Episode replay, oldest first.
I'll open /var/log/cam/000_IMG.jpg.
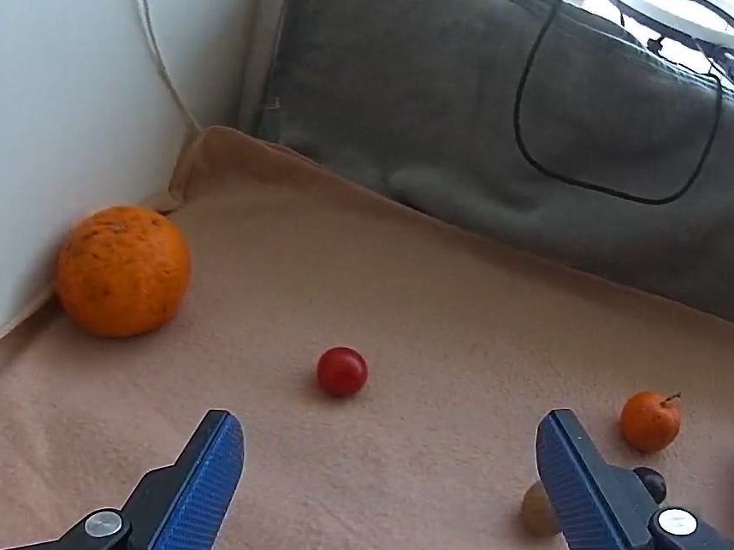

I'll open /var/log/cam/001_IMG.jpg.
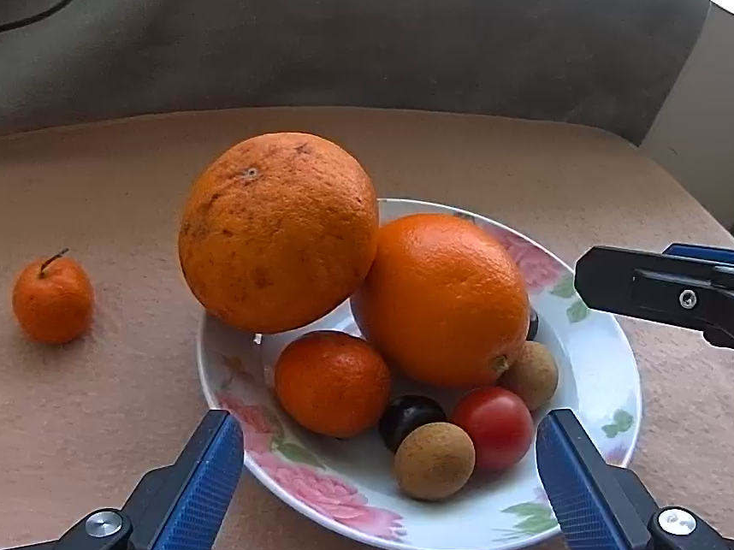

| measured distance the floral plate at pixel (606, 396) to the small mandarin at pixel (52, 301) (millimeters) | 228 |
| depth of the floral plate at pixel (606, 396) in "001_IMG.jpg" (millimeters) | 203 |
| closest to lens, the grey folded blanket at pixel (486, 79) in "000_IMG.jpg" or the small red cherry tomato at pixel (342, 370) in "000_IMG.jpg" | small red cherry tomato |
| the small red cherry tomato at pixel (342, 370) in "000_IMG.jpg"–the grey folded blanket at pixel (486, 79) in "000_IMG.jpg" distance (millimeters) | 232 |
